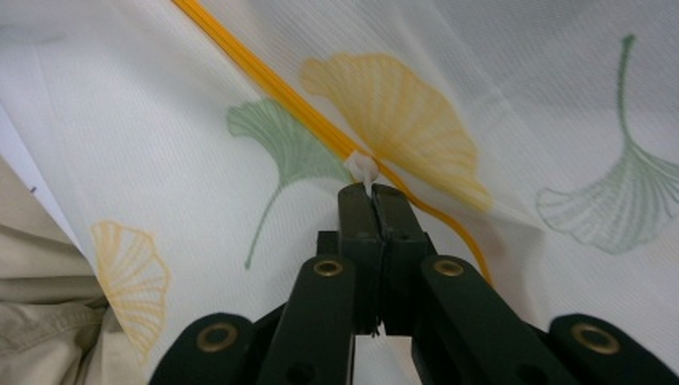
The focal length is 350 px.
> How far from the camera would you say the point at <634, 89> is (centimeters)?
15.2
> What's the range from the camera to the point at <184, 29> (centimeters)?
14.0
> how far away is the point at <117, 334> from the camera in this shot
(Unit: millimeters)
217
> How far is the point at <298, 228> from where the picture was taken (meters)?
0.139
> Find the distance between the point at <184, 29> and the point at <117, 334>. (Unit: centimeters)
18.9
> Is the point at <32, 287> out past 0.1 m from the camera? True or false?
true
